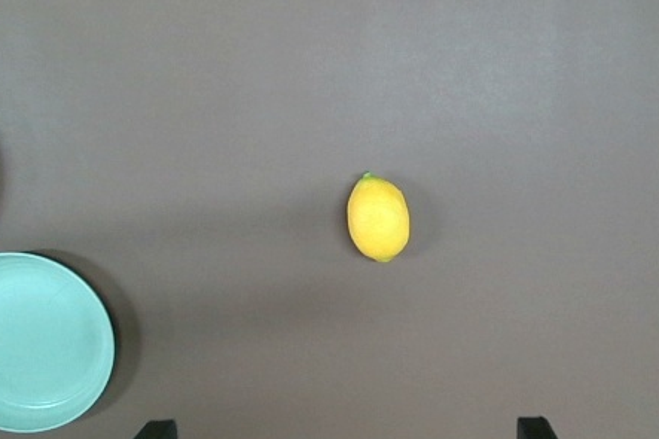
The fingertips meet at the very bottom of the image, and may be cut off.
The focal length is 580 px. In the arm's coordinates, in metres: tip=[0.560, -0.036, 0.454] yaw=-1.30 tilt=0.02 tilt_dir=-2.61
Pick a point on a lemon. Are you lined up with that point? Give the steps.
Lemon: pixel (378, 219)
Where the gripper would land: (370, 224)
Error right in the picture ≈ 0.008 m
Error up in the picture ≈ 0.006 m
Picture right, in the arm's axes = (cos(yaw), sin(yaw)) = (cos(-1.30), sin(-1.30)) = (0.267, -0.964)
Picture up, in the arm's axes = (-sin(yaw), cos(yaw)) = (0.964, 0.267)
Move = error right × picture right + error up × picture up = 0.008 × (0.267, -0.964) + 0.006 × (0.964, 0.267) = (0.008, -0.006) m
New position = tip + move = (0.560, -0.036) + (0.008, -0.006) = (0.568, -0.042) m
Distance to move = √(0.008² + (-0.006)²) = 0.010 m
Lined up (within 0.02 m)? 0.010 < 0.02, so yes
